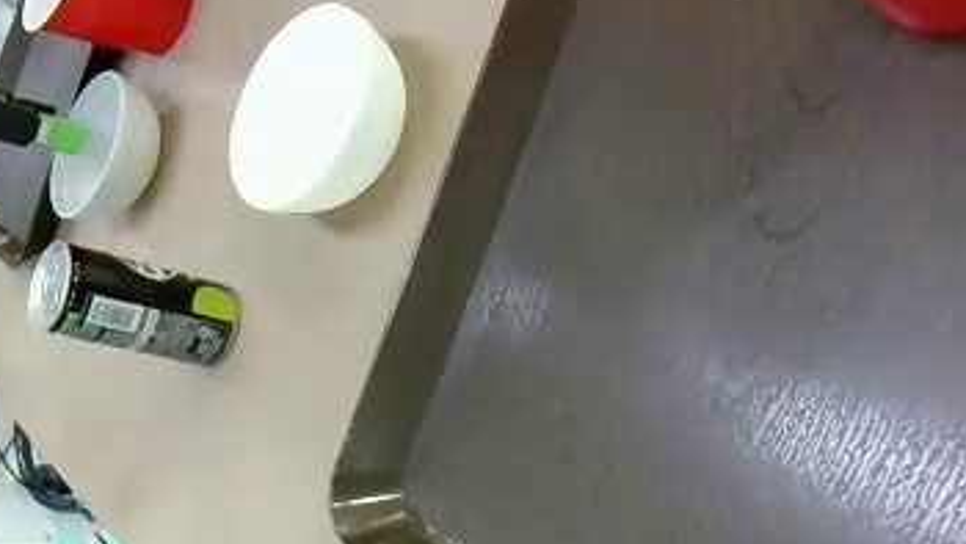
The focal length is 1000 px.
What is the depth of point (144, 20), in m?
0.707
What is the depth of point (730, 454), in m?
0.334
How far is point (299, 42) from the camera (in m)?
0.504
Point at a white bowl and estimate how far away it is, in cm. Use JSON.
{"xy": [321, 100], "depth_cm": 47.8}
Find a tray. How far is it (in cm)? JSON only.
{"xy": [732, 374], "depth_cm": 33.9}
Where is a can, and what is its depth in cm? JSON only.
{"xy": [109, 299], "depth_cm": 53.2}
